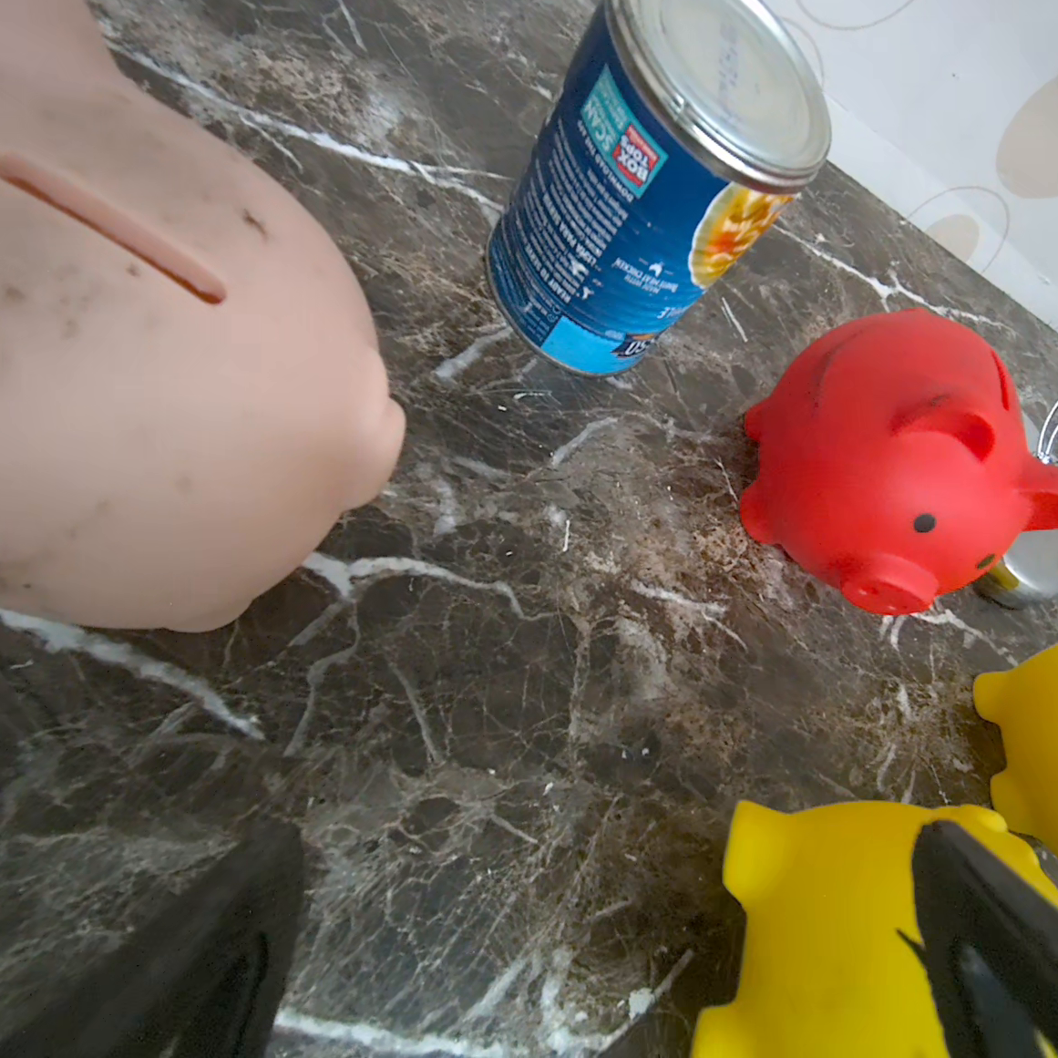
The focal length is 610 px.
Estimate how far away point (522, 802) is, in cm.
19.7
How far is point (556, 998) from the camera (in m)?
0.184
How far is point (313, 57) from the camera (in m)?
0.250
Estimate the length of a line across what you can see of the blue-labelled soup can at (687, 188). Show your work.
Actual size ≈ 8.0 cm
Opposite edges: (546, 122), (768, 226)
Size in the image = √((768 - 546)² + (226 - 122)²) = 245 px
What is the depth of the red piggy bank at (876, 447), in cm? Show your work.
Actual size ≈ 10.7 cm
Opposite edges: (807, 349), (970, 581)
Size in the image = √((970 - 807)² + (581 - 349)²) = 284 px
Depth = focal length × actual size / size in the image = 610 × 10.7 / 284 = 23.0 cm
